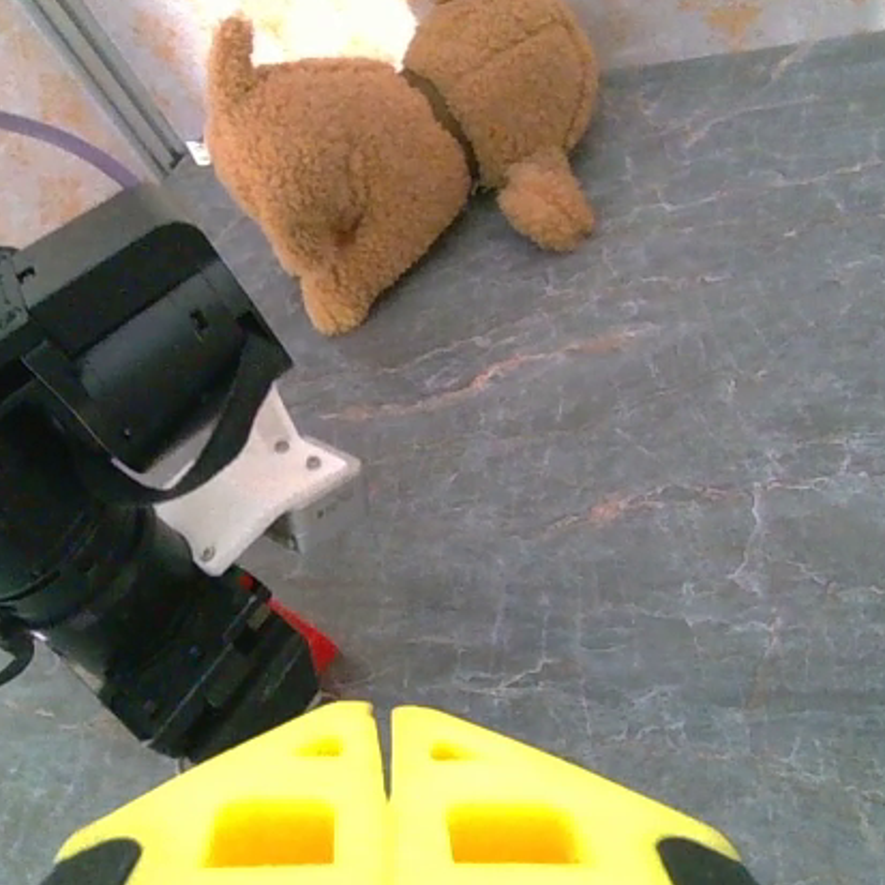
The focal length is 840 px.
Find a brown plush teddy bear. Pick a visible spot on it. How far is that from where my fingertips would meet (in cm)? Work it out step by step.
Where the fingertips would meet: at (397, 747), depth ~ 9.3 cm
Brown plush teddy bear: at (354, 159), depth ~ 46.0 cm
Forward = object depth - fingertip depth = 46.0 - 9.3 = 36.7 cm
Right of the fingertips ~ -2.2 cm
Down from the fingertips ~ -18.5 cm
Distance = sqrt(forward**2 + right**2 + down**2) = sqrt(36.7**2 + (-2.2)**2 + (-18.5)**2) = 41.2 cm
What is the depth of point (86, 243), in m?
0.226
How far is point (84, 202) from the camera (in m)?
0.821
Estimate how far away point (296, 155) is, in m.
0.448
